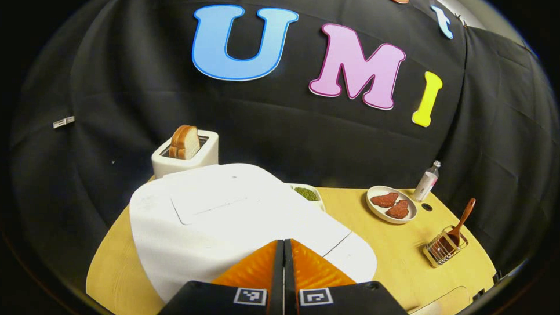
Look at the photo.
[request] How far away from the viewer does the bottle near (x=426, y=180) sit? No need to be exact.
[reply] Roughly 545 millimetres
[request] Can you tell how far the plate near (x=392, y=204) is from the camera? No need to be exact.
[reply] Roughly 538 millimetres
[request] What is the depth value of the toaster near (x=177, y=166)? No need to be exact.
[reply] Roughly 312 millimetres
